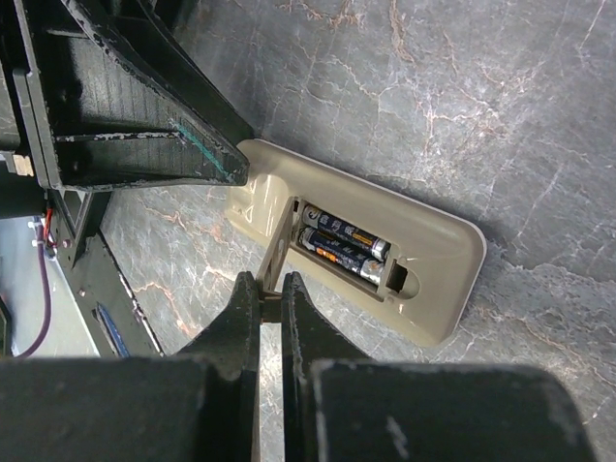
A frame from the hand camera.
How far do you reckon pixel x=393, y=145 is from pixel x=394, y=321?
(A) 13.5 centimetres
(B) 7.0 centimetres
(B)
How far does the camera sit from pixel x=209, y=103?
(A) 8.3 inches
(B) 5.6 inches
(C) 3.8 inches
(A)
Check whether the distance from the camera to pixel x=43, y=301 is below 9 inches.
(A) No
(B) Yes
(A)
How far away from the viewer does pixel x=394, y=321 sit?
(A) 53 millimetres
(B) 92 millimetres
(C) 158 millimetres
(C)
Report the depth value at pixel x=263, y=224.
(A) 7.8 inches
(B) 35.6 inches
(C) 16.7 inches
(A)
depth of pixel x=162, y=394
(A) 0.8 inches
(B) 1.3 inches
(B)
